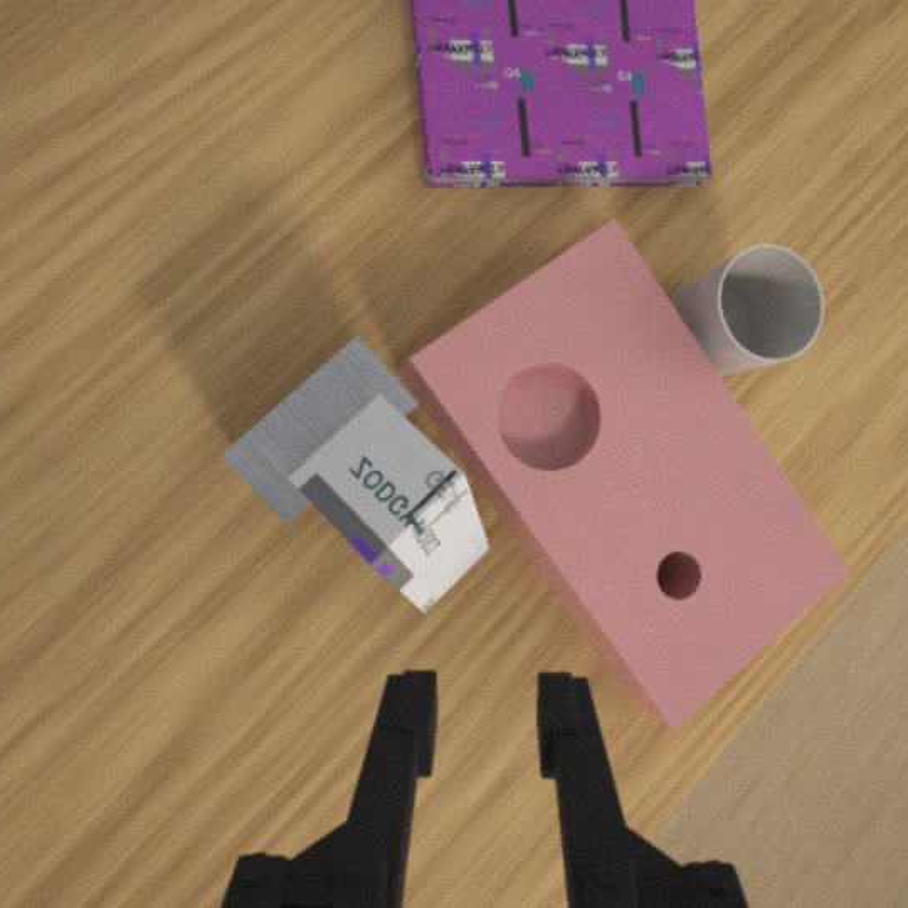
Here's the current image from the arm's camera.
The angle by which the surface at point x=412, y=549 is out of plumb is 25°.
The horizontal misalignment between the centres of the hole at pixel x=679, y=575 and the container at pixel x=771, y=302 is 139 millimeters.
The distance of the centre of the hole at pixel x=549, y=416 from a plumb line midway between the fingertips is 104 millimeters.
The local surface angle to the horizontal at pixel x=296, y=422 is 0°.
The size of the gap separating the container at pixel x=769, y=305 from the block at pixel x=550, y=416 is 5 millimeters.
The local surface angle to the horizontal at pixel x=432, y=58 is 0°.
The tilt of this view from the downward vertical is 11°.
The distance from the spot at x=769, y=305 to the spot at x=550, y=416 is 142 millimeters.
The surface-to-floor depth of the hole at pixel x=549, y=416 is 14 millimeters.
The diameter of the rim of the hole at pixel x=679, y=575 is 24 millimeters.
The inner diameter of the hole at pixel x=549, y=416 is 52 millimeters.
